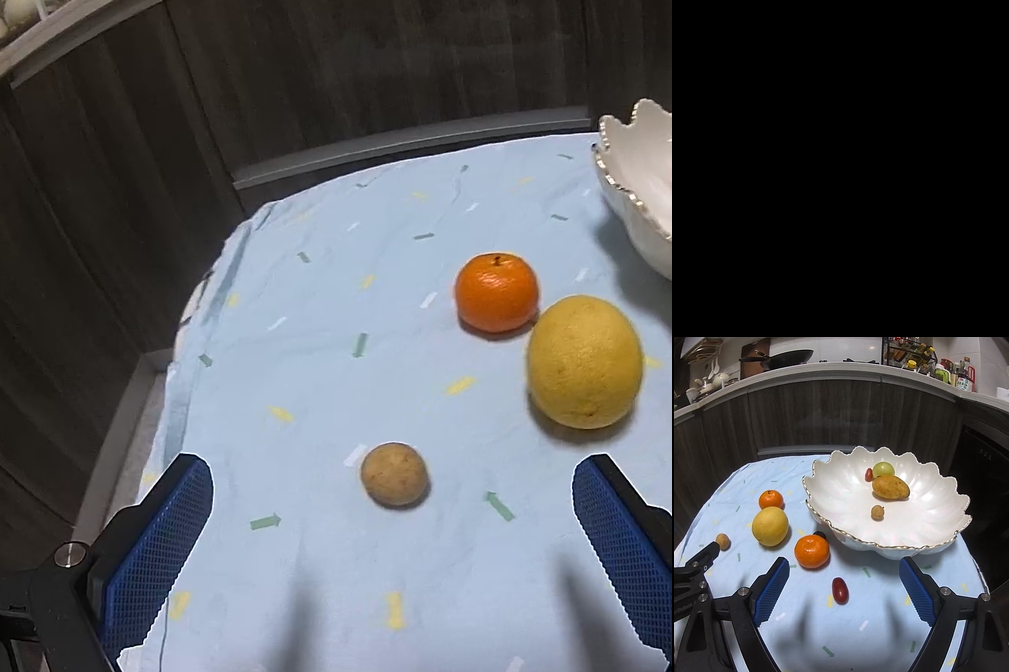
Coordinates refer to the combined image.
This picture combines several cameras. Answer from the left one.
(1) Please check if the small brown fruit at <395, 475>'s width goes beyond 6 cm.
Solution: no
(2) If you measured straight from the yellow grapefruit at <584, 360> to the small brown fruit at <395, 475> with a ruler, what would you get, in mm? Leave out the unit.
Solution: 88
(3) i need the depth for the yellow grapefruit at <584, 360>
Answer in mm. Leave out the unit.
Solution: 172
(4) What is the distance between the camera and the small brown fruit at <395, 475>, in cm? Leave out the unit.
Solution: 17.9
